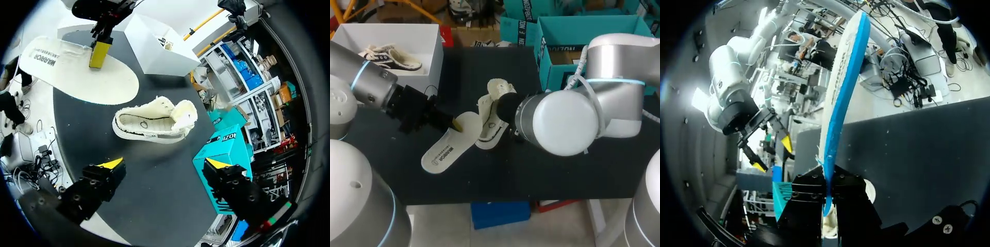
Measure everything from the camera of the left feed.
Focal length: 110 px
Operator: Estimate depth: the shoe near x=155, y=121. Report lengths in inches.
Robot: About 13.7 in.
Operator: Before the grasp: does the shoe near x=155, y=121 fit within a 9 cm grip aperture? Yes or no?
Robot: No.
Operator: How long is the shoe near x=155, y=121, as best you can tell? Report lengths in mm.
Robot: About 200 mm.
